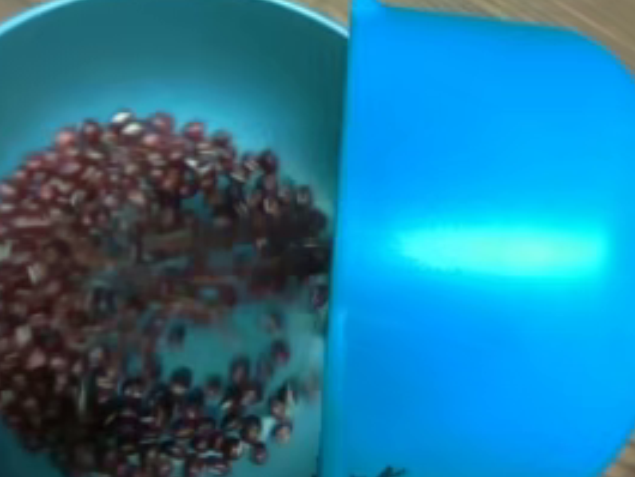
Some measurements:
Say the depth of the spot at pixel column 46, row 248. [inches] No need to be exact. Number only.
9
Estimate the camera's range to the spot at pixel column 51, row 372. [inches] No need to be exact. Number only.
9
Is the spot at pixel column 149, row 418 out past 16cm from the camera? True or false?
true
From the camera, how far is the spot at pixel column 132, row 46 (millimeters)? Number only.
221
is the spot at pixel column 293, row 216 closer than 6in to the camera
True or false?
false
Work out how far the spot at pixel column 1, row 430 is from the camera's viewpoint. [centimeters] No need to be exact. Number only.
23
